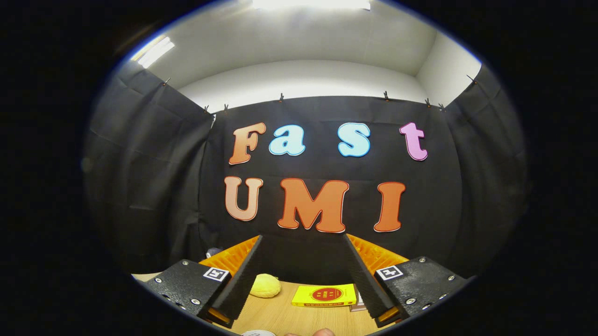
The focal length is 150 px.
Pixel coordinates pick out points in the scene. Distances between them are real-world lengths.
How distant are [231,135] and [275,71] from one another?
2029 millimetres

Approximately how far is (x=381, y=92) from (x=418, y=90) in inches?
50.47

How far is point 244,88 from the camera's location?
205.0cm

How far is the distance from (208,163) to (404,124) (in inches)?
56.58

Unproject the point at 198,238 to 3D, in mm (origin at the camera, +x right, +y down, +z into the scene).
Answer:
(-786, 550, 848)

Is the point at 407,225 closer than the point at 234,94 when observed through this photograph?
Yes

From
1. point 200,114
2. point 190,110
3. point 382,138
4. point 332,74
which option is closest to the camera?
point 382,138

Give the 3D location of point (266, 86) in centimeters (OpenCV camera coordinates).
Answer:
(-59.9, -159.8, 201.6)

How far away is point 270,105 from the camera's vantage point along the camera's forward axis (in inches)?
41.17

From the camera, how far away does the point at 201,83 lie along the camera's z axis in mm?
2361

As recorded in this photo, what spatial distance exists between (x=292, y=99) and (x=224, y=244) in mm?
1297

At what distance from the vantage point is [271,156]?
0.917 meters

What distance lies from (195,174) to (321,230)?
3.296ft

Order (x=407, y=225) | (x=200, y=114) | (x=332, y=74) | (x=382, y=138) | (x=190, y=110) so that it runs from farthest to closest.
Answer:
(x=332, y=74) → (x=200, y=114) → (x=190, y=110) → (x=382, y=138) → (x=407, y=225)

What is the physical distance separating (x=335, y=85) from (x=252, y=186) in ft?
6.403

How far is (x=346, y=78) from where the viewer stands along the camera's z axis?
1834 mm

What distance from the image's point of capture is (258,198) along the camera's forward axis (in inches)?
33.99

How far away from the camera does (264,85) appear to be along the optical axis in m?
2.034

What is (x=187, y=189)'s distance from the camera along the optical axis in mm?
897

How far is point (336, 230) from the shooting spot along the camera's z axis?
72.5 cm

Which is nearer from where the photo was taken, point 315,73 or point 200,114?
point 200,114

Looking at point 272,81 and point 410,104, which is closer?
point 410,104

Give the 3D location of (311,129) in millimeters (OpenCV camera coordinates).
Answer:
(47, -317, 903)
